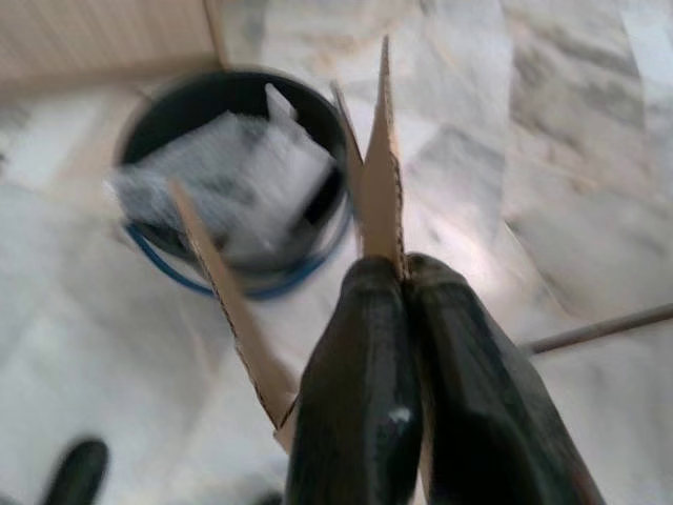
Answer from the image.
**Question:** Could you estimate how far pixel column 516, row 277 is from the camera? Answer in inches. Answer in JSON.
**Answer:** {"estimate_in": 32.0}

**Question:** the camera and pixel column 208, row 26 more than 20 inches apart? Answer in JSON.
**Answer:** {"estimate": true}

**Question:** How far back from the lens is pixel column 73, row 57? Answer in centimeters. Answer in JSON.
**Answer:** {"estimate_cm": 77.6}

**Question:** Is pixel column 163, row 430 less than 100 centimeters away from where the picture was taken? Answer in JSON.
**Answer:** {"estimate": true}

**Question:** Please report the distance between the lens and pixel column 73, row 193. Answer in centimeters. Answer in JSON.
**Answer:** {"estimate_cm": 81.9}

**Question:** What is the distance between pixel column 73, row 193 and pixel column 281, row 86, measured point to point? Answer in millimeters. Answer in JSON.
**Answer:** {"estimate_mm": 504}

